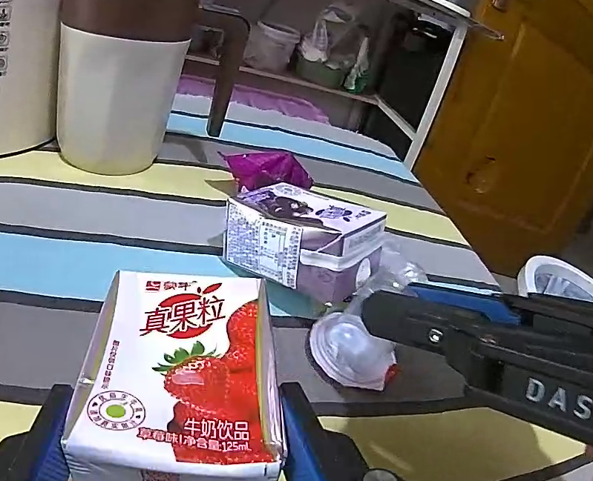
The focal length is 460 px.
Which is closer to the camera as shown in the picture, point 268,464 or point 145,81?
point 268,464

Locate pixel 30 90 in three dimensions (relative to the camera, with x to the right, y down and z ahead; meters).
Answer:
(-0.167, -0.103, 0.249)

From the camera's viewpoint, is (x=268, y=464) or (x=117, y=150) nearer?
(x=268, y=464)

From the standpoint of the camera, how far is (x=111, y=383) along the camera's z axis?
0.103m

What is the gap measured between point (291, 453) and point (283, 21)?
1.371 metres

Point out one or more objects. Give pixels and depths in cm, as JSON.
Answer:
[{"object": "strawberry milk carton", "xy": [183, 387], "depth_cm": 10.8}, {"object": "brown-and-white mug", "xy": [125, 68], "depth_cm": 24.0}]

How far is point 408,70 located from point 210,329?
4.185ft

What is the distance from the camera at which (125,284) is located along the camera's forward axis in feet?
0.441

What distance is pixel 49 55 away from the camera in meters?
0.247

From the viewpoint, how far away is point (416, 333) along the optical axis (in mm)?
166

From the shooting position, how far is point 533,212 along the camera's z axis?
1.460m

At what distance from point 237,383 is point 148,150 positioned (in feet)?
0.727

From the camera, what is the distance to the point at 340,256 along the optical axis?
0.204 metres

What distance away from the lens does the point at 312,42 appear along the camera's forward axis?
117.2 cm

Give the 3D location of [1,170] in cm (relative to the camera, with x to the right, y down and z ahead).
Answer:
(-18.5, -4.9, 24.5)

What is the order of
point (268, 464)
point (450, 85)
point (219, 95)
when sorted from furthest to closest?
1. point (450, 85)
2. point (219, 95)
3. point (268, 464)

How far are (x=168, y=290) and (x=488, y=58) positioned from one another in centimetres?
126.3

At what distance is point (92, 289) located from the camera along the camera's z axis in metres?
0.196
